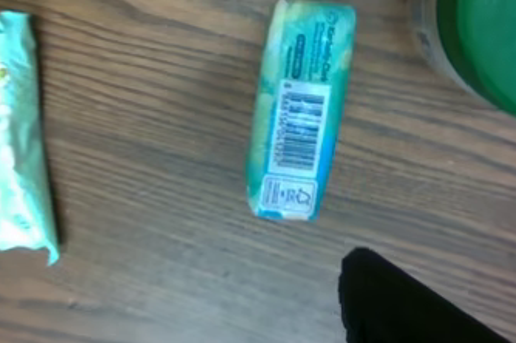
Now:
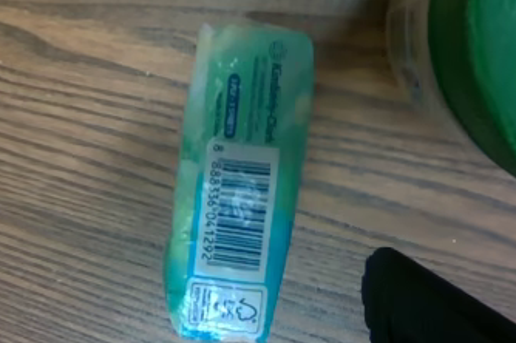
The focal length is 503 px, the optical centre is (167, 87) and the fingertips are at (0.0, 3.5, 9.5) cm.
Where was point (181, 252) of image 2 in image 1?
[258, 157]
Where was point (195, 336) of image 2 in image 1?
[266, 214]
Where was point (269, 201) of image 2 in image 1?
[322, 122]
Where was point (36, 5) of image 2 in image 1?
out of view
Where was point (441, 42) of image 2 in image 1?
[442, 16]
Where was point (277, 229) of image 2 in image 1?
[326, 141]
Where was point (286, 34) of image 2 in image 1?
[338, 6]
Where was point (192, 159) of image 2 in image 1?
[268, 93]
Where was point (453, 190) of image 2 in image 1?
[451, 125]
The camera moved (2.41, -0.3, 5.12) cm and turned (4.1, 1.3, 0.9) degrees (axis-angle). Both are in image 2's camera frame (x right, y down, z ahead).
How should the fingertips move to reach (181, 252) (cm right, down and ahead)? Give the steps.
In image 1: (258, 157)
Lens distortion: small
Corrected for the turn = (258, 157) rotated by (-4.1, -1.3, -0.9) degrees = (249, 192)
Parallax in x = 249 - 181 = 68 px
Pixels from centre = 249 - 167 = 82 px
Depth = (focal length * move right - pixels from centre * move ahead) / parallax = (503 * 2.41 - 82 * 5.12) / 68 = (1212.23 - 419.84) / 68 = 792.39 / 68 = 11.7 cm
Right of the camera = (x - centre x) * depth / focal length = (181 - 167) * 11.7 / 503 = 0.3 cm
Down from the camera = (y - centre y) * depth / focal length = (252 - 87) * 11.7 / 503 = 3.8 cm
From the fingertips = (right, down, depth) - fingertips = (0.3, 3.8, 11.7) - (0.0, 3.5, 9.5) = (0.3, 0.3, 2.2) cm
Would the fingertips close on that exact spot? no
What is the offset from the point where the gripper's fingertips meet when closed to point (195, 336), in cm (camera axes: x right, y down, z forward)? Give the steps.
In image 1: (266, 214)
Lens distortion: small
Corrected for the turn = (266, 214) rotated by (-4.1, -1.3, -0.9) degrees = (258, 251)
Parallax in y = 251 - 336 = -85 px
Pixels from centre = 251 - 87 = 164 px
Depth = (focal length * move down - pixels from centre * move ahead) / parallax = (503 * (-0.3) - 164 * 5.12) / (-85) = (-150.9 - 839.68) / (-85) = -990.58 / (-85) = 11.7 cm
Right of the camera = (x - centre x) * depth / focal length = (195 - 167) * 11.7 / 503 = 0.7 cm
Down from the camera = (y - centre y) * depth / focal length = (336 - 87) * 11.7 / 503 = 5.8 cm
From the fingertips = (right, down, depth) - fingertips = (0.7, 5.8, 11.7) - (0.0, 3.5, 9.5) = (0.7, 2.3, 2.2) cm
Would the fingertips close on that exact spot? no
